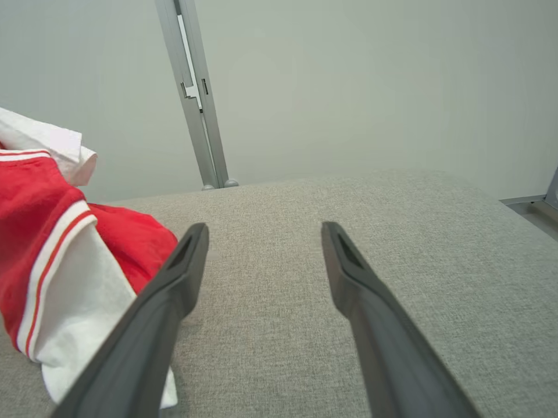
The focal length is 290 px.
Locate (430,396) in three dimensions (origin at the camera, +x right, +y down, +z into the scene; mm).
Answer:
(29, 36, 56)

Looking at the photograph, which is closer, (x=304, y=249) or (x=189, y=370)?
(x=189, y=370)

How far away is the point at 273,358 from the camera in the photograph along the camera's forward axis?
0.200 m

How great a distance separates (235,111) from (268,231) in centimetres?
40.8

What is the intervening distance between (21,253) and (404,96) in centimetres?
67.1

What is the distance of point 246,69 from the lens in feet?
1.937

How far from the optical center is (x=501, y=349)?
0.664ft

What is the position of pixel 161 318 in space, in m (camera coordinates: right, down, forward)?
(-0.030, 0.028, 0.072)

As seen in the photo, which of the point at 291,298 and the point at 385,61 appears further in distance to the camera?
the point at 385,61

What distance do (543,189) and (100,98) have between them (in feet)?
3.462

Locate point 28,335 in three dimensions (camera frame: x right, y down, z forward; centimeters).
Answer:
(-17.3, 8.8, 18.0)

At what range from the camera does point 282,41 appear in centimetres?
56.3

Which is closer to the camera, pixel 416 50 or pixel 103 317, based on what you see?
pixel 103 317

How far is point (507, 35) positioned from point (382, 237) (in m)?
0.540

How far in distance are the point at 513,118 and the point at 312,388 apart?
0.721 m

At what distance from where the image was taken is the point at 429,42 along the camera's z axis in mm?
561

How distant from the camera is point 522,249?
0.282 metres

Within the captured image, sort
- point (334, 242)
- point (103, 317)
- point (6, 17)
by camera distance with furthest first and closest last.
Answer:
point (6, 17) → point (103, 317) → point (334, 242)

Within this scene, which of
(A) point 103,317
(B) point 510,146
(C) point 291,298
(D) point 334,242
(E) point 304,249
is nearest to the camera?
(D) point 334,242

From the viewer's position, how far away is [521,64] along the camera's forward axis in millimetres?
576

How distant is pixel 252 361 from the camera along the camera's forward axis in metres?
0.198

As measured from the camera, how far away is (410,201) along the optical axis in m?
0.362

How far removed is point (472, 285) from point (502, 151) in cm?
57.6
